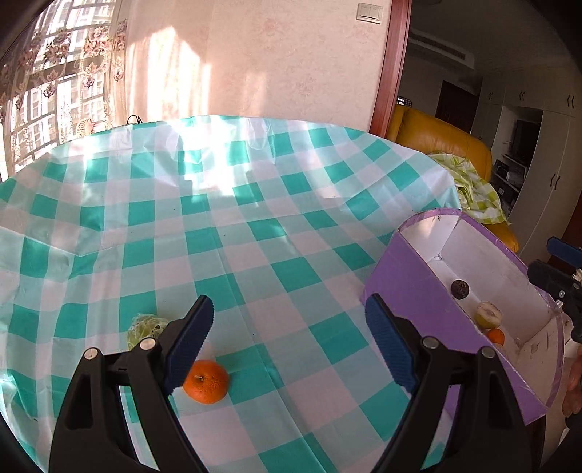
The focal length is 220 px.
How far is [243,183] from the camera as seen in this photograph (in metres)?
0.47

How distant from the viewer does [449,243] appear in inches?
14.21

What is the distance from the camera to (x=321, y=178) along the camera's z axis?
0.51m

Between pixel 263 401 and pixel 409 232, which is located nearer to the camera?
pixel 263 401

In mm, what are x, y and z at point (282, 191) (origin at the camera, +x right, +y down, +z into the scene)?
(-17, -103, 476)

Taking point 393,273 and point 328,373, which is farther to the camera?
point 393,273

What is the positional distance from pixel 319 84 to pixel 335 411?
89.7 cm

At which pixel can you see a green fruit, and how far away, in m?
[146, 328], 0.174 m

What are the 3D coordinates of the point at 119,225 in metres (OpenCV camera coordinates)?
(-0.322, -0.027, 0.334)

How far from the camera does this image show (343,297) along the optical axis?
0.29 meters

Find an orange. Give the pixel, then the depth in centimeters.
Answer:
(206, 381), 15.3 centimeters

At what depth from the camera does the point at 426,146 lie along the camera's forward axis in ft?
3.62

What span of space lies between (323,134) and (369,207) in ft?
0.79

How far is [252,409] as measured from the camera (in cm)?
16.5

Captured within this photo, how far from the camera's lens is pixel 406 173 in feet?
1.36

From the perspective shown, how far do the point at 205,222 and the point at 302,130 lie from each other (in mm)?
336

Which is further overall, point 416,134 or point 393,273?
point 416,134

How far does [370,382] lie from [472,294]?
29.5 centimetres

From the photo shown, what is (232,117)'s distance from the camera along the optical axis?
0.45 metres
